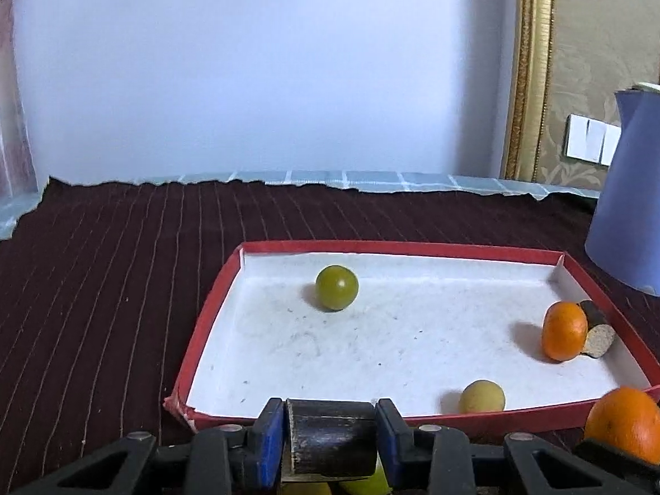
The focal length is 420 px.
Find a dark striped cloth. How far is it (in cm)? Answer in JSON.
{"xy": [59, 353], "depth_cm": 27.6}
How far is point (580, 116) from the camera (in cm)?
65.5
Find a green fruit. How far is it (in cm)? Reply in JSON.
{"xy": [335, 282], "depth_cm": 31.6}
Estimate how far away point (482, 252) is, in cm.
36.0
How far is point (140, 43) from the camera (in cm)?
73.3
